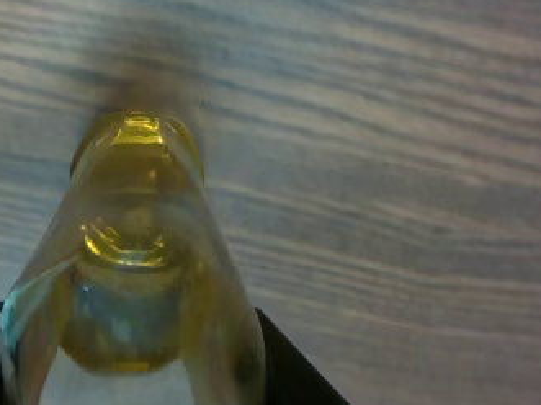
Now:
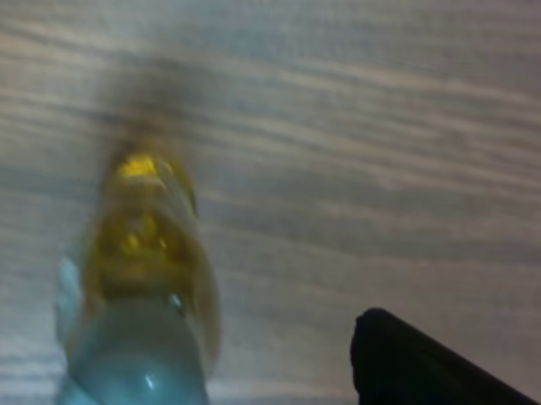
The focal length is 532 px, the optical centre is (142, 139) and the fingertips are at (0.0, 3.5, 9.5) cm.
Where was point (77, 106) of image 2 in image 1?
[58, 61]
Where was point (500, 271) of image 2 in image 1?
out of view
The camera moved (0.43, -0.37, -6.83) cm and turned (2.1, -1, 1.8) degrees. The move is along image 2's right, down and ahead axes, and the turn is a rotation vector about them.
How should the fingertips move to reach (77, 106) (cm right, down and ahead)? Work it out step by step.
Match in image 1: (58, 61)
Lens distortion: small
Without the rotation = (58, 61) rotated by (-2.1, 1, -1.8) degrees = (66, 84)
Shift in y = 84 − 106 = -22 px
Pixels from centre = 84 − 139 = -55 px
Depth = (focal length × move down − pixels from centre × move ahead) ÷ shift = (532 × (-0.37) − (-55) × (-6.83)) ÷ (-22) = (-196.84 − 375.65) ÷ (-22) = -572.49 ÷ (-22) = 26.0 cm
Right of the camera = (x − centre x) × depth ÷ focal length = (77 − 142) × 26.0 ÷ 532 = -3.2 cm
Down from the camera = (y − centre y) × depth ÷ focal length = (106 − 139) × 26.0 ÷ 532 = -1.6 cm
From the fingertips = (right, down, depth) − fingertips = (-3.2, -1.6, 26.0) − (0.0, 3.5, 9.5) = (-3.2, -5.1, 16.5) cm
Between the fingers? no
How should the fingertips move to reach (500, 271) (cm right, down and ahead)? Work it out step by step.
Match in image 1: out of view, so can't triangulate
Depth by eye ≈ 26.1 cm
Right of the camera ≈ 17.8 cm
Down from the camera ≈ 6.6 cm
From the fingertips = (right, down, depth) − fingertips = (17.8, 6.6, 26.1) − (0.0, 3.5, 9.5) = (17.8, 3.1, 16.6) cm
Between the fingers? no
